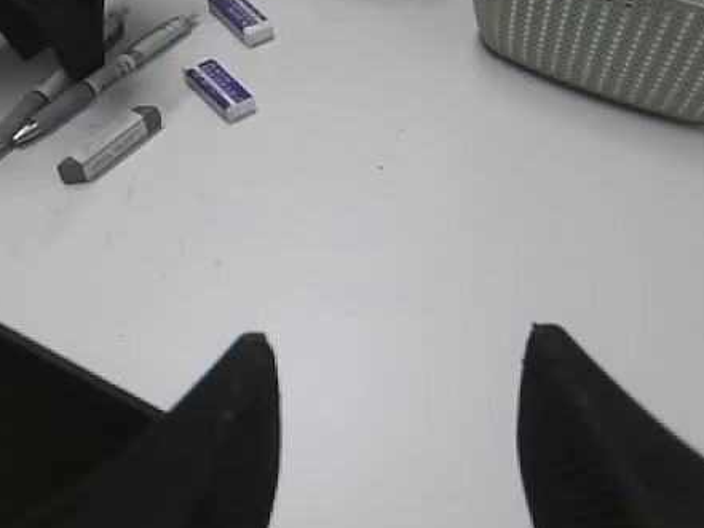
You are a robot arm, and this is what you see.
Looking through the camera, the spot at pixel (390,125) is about 46.9 cm away.
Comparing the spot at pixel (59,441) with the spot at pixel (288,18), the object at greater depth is the spot at pixel (59,441).
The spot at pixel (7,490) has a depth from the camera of 107.0 cm.
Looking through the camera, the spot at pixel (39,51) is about 49.3 cm away.
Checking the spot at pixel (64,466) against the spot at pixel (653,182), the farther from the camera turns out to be the spot at pixel (64,466).
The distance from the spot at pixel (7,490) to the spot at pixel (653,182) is 94.1 cm.
